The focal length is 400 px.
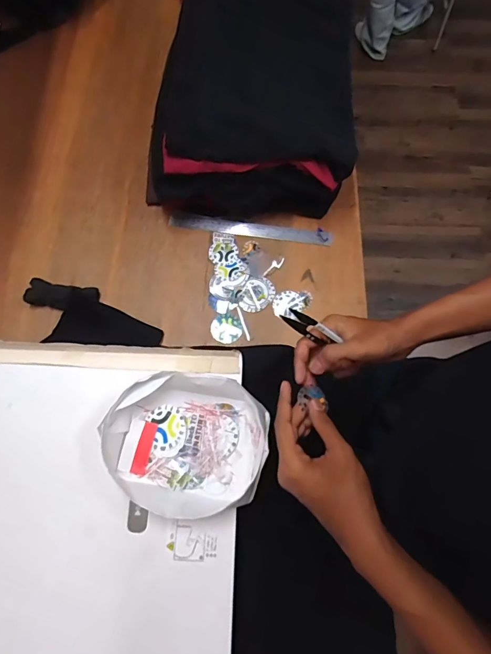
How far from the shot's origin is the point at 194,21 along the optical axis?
775 millimetres

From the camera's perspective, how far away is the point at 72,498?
0.532 metres

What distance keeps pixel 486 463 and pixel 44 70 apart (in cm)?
109.2

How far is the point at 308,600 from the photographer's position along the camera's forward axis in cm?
57.3

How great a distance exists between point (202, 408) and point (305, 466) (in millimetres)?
183

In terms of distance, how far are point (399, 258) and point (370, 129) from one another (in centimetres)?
62.5

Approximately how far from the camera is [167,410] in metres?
0.536

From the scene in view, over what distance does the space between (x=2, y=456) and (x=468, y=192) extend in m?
1.857

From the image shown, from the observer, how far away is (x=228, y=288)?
2.461ft

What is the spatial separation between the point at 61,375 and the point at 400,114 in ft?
6.028

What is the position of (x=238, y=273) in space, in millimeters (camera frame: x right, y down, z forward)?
(-13, -104, 761)

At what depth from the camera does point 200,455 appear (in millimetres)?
521

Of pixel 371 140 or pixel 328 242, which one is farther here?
pixel 371 140

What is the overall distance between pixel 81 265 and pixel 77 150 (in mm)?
264

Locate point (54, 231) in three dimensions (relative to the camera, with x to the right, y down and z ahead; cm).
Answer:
(-38.0, -19.2, 80.1)

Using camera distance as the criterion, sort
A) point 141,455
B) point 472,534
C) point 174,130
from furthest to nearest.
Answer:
point 174,130
point 141,455
point 472,534

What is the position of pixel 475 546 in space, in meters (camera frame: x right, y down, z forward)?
(0.212, 0.202, 0.378)

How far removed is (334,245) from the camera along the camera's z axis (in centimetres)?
77.9

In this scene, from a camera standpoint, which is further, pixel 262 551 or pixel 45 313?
pixel 45 313

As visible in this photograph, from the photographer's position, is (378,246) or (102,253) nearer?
(102,253)

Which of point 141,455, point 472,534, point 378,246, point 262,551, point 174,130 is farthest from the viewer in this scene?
point 378,246

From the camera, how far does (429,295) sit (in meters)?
1.574

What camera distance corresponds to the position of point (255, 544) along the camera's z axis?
58.4cm
